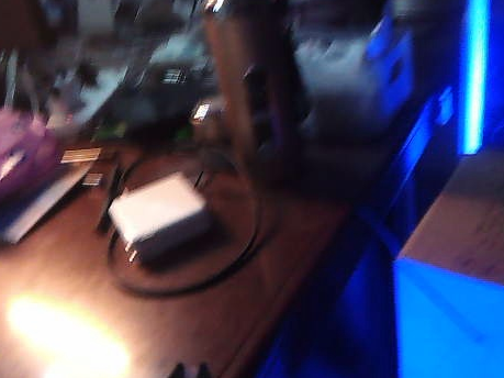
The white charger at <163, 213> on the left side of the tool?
Yes.
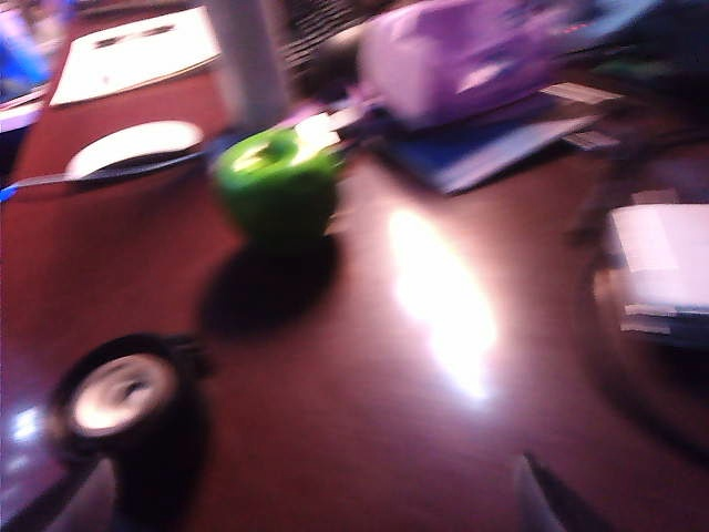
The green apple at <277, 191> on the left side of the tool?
Yes.
